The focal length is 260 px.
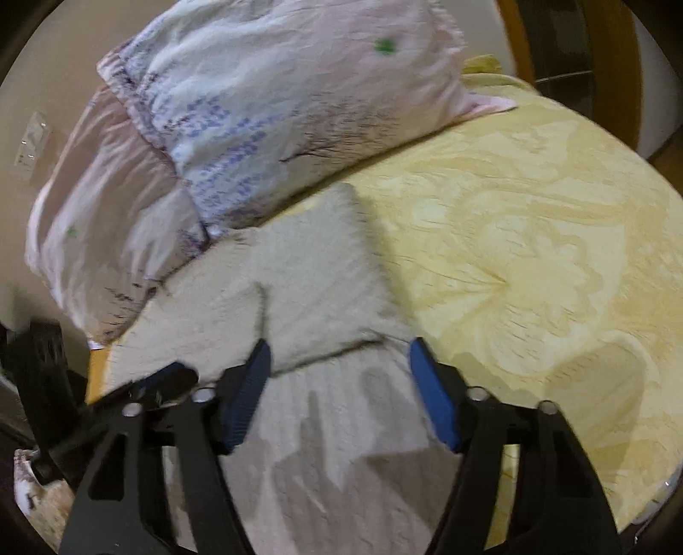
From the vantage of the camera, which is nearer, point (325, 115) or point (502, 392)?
point (502, 392)

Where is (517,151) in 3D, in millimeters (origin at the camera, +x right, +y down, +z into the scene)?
(188, -137, 208)

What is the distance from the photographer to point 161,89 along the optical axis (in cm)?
21.1

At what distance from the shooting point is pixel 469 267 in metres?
0.172

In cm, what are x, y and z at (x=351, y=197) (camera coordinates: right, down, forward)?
(1.1, -7.4, 22.9)

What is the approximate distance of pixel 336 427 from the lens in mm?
152

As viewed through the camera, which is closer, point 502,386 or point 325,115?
point 502,386

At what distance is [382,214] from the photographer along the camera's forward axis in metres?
0.241

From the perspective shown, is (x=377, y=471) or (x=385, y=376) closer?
(x=377, y=471)

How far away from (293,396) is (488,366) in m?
0.135

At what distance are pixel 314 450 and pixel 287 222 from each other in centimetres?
23.4

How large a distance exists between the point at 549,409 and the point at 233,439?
0.105 metres

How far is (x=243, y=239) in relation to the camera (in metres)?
0.312

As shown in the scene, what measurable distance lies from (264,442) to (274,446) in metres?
0.011

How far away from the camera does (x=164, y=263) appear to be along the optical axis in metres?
0.343

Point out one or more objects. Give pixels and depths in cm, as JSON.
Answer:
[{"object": "yellow patterned bedspread", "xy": [534, 239], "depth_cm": 15.7}]

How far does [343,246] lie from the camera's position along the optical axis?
202 millimetres

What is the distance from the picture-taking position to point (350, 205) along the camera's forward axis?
22.2 cm
